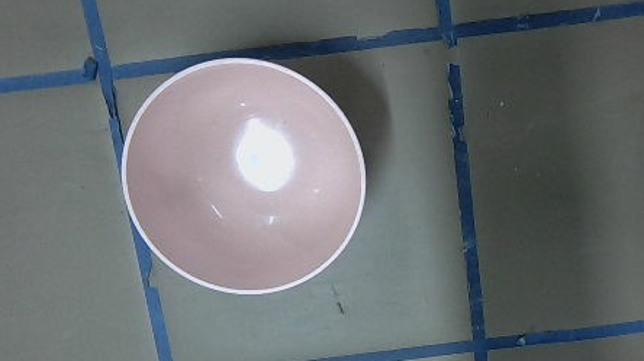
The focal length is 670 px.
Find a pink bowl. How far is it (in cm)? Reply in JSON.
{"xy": [245, 181], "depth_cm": 47.3}
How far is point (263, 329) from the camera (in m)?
0.506
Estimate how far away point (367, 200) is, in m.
0.487
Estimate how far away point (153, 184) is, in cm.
43.0
